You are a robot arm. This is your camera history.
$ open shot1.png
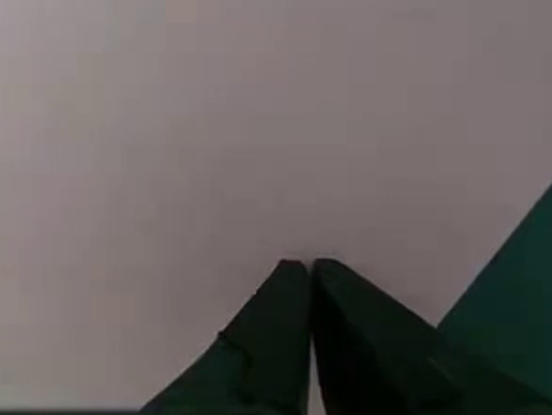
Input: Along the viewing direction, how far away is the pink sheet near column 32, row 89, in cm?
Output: 10.4 cm
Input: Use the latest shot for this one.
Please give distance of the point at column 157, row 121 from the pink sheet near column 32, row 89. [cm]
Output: 2.3 cm
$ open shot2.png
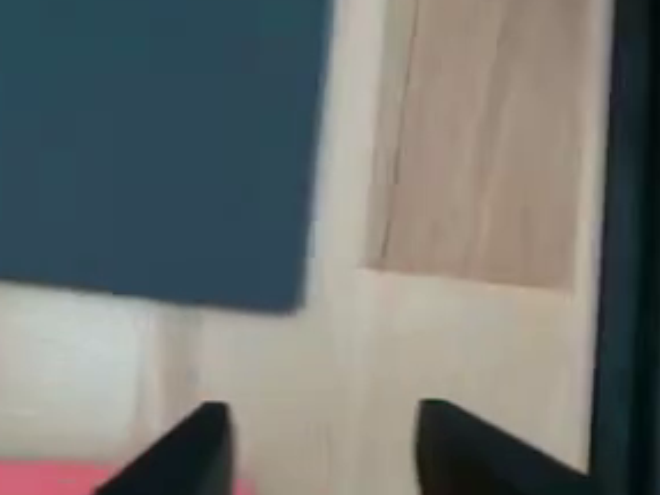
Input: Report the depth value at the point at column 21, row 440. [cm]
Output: 14.6 cm
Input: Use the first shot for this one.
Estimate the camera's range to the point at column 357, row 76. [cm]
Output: 10.1 cm
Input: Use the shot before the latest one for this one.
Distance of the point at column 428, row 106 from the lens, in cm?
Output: 10.0 cm
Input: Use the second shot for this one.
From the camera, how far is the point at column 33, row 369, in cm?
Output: 14.9 cm
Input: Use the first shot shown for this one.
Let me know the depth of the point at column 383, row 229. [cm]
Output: 10.1 cm
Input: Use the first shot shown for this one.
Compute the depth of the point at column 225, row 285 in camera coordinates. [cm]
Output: 10.3 cm
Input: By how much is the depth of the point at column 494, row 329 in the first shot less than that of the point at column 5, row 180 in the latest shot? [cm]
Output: 5.6 cm
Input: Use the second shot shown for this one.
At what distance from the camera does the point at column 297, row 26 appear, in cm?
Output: 17.4 cm
